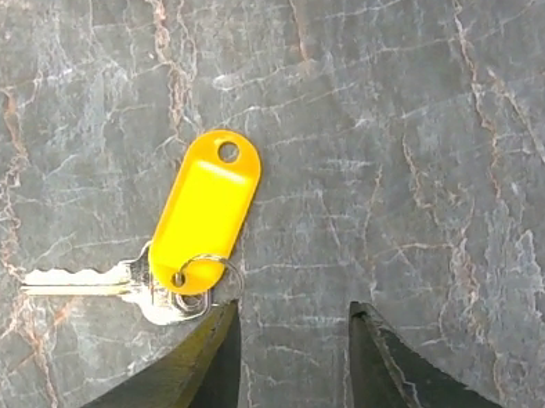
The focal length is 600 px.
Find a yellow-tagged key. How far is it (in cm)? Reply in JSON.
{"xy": [219, 174], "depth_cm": 16.8}
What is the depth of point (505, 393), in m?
0.191
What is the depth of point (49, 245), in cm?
17.0
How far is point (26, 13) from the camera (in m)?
0.164
